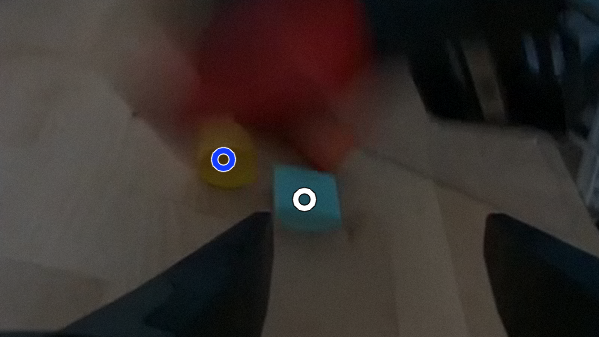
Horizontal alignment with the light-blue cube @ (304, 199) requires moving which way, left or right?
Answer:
left
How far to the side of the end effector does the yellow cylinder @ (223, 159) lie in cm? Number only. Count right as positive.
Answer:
-6.3
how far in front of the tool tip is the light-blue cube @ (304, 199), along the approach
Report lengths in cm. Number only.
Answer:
12.7
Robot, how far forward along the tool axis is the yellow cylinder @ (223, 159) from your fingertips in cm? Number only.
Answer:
12.3
